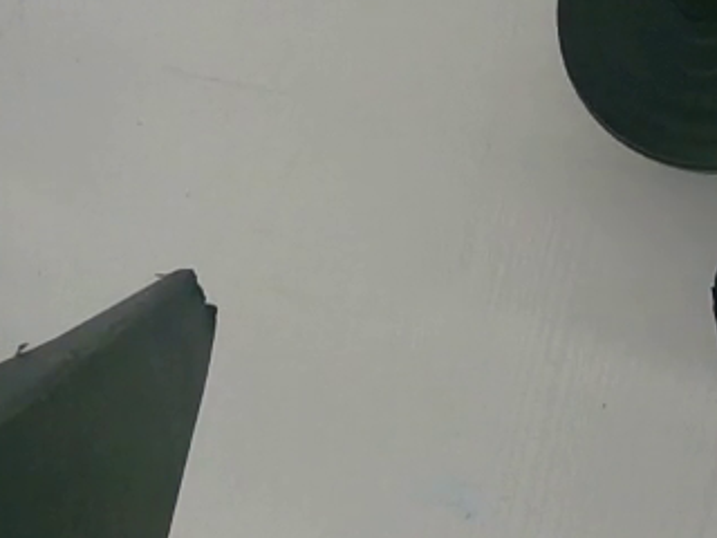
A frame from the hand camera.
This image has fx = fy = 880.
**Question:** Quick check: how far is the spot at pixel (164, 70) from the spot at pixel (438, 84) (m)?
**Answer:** 0.159m

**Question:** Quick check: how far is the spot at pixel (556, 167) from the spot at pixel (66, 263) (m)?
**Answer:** 0.283m

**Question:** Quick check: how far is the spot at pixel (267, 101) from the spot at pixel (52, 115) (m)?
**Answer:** 0.154m

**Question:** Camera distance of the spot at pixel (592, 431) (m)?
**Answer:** 0.310m

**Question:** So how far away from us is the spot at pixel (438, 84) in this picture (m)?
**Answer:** 0.344m

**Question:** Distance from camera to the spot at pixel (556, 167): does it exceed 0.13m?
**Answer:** Yes

